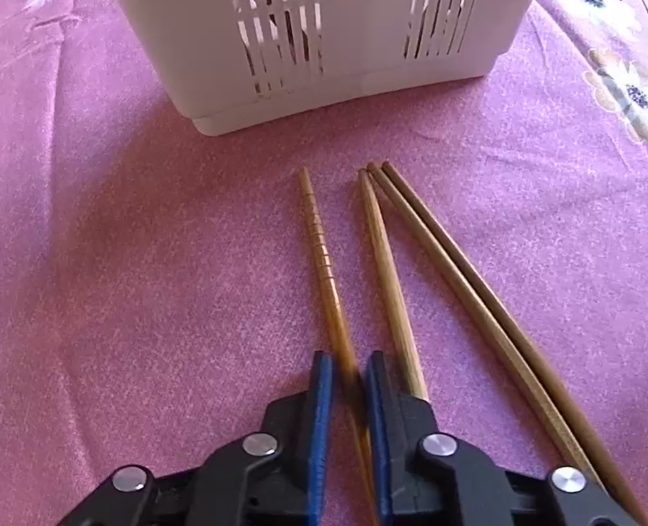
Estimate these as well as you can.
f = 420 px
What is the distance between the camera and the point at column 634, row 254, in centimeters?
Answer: 13.5 centimeters
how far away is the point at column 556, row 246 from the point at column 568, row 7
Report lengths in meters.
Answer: 0.158 meters
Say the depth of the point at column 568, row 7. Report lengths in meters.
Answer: 0.178 meters
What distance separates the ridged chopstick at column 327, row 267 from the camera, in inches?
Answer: 5.4 inches
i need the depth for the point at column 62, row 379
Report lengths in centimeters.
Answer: 13.1 centimeters
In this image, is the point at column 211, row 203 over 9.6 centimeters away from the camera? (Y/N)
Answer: Y
